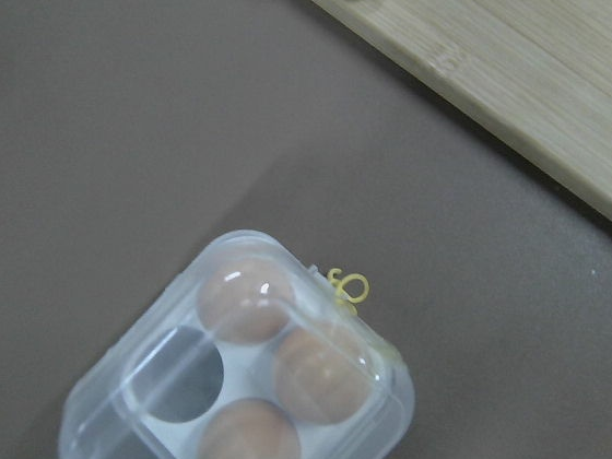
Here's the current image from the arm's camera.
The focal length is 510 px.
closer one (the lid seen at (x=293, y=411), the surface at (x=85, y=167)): The lid seen at (x=293, y=411)
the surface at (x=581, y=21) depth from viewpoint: 0.242 meters
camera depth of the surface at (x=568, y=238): 0.243 meters
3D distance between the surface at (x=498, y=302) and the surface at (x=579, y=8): 0.148 meters
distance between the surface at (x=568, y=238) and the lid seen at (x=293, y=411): 0.154 meters
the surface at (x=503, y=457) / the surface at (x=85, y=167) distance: 0.256 meters
